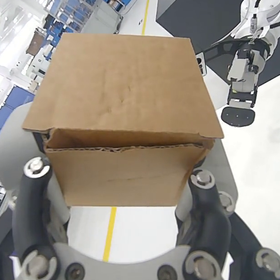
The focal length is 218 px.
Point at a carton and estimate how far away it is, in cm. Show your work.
Pixel: (121, 100)
Edges: (25, 119), (218, 120)
Size in the image = √((218 − 25)² + (120 − 119)²) = 193 px
Actual size ≈ 8.7 cm
Distance from the camera = focal length × actual size ÷ size in the image = 218 × 8.7 ÷ 193 = 9.8 cm
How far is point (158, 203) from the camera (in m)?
0.135
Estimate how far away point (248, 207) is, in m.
0.558
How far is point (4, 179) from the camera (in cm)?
9.1
